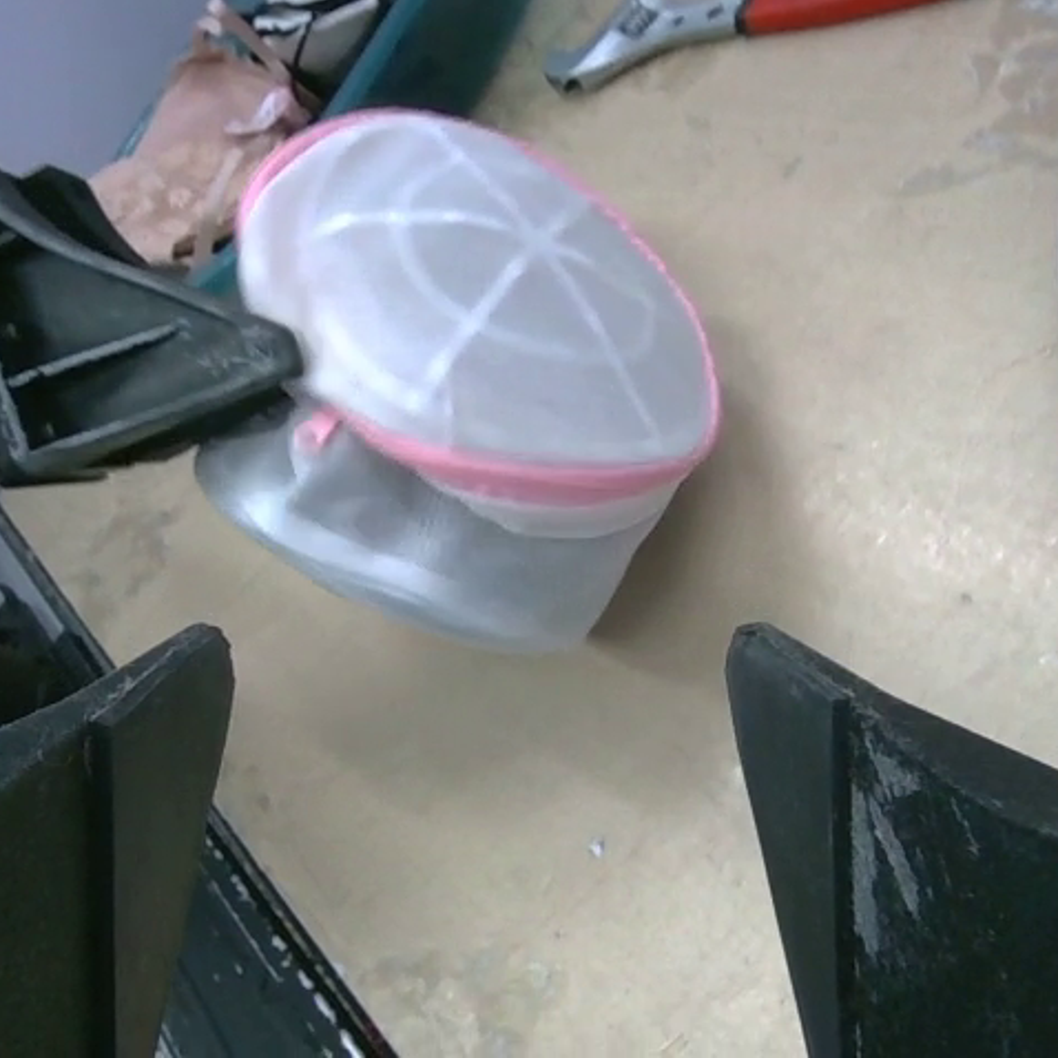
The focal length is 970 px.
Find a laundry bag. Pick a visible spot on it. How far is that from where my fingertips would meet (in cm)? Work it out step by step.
Where the fingertips would meet: at (479, 641), depth ≈ 15.0 cm
Laundry bag: at (468, 470), depth ≈ 25.6 cm
Forward = object depth - fingertip depth = 25.6 - 15.0 = 10.6 cm
Right of the fingertips ≈ -0.4 cm
Down from the fingertips ≈ -3.4 cm
Distance = sqrt(forward^2 + right^2 + down^2) = sqrt(10.6^2 + (-0.4)^2 + (-3.4)^2) = 11.1 cm
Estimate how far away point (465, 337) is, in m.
0.265
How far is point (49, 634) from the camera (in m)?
0.571
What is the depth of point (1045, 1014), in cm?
6.6
